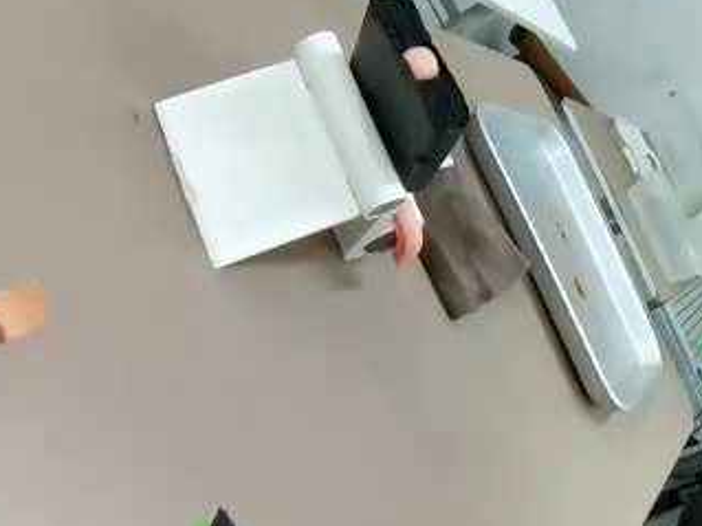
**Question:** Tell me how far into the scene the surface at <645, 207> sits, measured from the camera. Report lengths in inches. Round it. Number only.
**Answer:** 87

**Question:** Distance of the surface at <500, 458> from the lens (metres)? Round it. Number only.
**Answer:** 0.58

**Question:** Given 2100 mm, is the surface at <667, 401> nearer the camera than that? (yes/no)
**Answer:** yes

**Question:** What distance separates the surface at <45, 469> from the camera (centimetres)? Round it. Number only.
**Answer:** 29

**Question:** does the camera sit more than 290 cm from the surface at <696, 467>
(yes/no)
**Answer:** no

